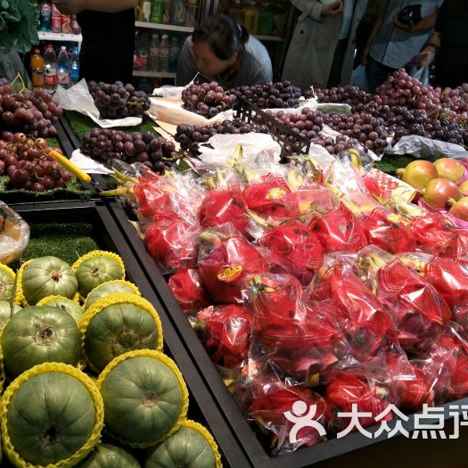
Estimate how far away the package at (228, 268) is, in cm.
66.5
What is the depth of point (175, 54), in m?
2.847
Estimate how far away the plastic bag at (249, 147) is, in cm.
104.0
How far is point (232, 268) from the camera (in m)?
0.613
